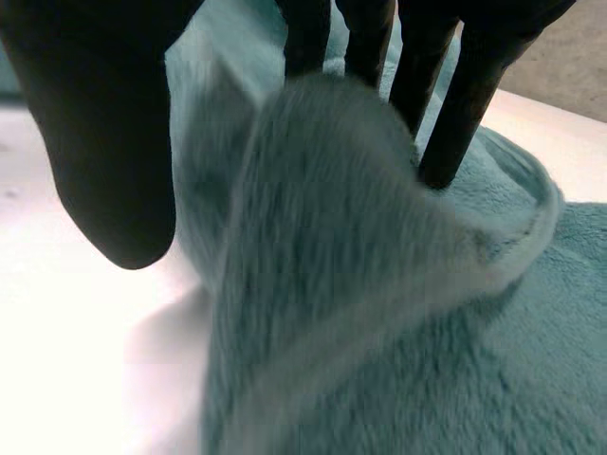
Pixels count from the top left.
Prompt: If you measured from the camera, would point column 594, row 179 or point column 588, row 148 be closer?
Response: Between point column 588, row 148 and point column 594, row 179, the nearer to the camera turns out to be point column 594, row 179.

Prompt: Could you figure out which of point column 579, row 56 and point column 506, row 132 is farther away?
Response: Measured from the camera, the farther of point column 579, row 56 and point column 506, row 132 is point column 579, row 56.

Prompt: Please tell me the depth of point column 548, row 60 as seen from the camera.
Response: Looking through the camera, point column 548, row 60 is about 57 centimetres away.

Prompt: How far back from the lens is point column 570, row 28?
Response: The camera is separated from point column 570, row 28 by 54 centimetres.

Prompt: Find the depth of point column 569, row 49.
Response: By my estimate, point column 569, row 49 is 55 centimetres from the camera.

